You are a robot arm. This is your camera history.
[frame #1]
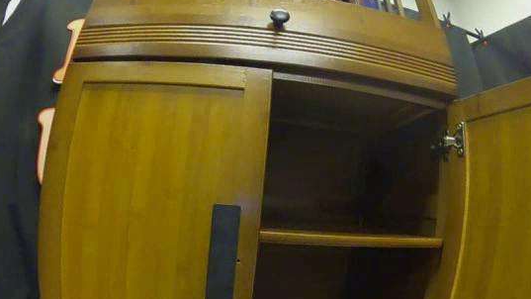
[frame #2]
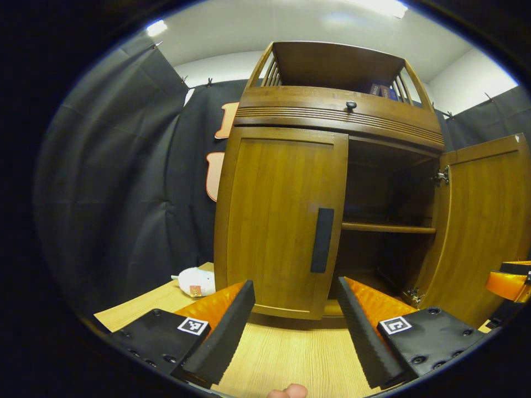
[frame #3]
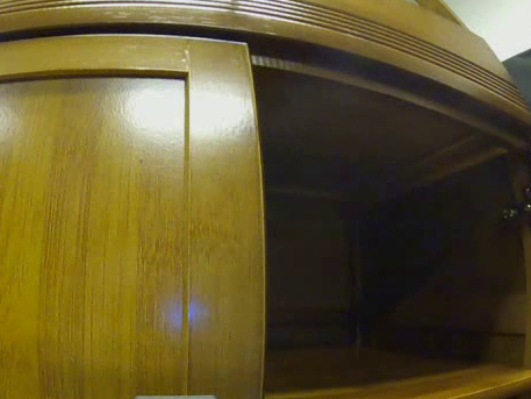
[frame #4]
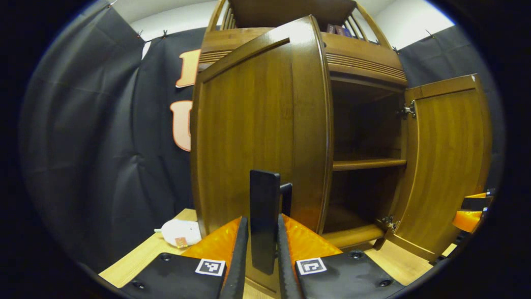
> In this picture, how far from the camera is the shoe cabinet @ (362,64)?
about 29.4 centimetres
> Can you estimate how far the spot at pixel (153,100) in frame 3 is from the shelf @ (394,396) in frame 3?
about 23.6 centimetres
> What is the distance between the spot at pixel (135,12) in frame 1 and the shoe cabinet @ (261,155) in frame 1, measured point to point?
about 29.2 centimetres
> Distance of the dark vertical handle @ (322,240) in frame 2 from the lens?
about 31.8 centimetres
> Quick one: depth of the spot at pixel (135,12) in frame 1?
about 38.5 centimetres
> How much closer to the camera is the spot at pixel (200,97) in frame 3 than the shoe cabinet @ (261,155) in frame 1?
19.6 centimetres
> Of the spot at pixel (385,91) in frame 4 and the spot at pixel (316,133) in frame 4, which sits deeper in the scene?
the spot at pixel (385,91) in frame 4
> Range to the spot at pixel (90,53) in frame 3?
about 15.5 centimetres
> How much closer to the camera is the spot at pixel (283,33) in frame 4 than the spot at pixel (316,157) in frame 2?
19.8 centimetres
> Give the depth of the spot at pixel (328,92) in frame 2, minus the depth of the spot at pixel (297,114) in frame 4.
19.9 centimetres
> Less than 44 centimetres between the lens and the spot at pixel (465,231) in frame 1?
yes
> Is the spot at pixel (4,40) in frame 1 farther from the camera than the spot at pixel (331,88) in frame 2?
yes
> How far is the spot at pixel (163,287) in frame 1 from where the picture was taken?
about 32.2 centimetres
